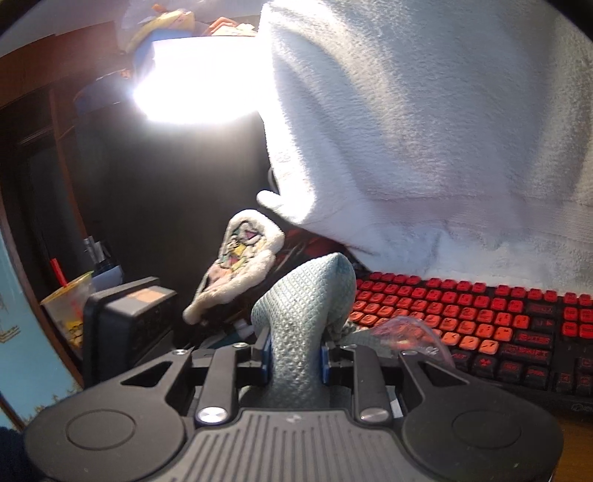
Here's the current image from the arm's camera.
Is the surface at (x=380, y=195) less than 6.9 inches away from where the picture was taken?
No.
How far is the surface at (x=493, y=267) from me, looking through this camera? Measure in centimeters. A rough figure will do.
That's 25 centimeters.
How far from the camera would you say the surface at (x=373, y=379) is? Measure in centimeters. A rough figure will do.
It's about 7 centimeters away.
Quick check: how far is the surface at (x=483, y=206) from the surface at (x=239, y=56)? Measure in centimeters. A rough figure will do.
About 49 centimeters, straight-line.
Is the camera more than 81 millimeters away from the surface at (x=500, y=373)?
Yes.
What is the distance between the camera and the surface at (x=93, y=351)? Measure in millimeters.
Its depth is about 116 millimeters.
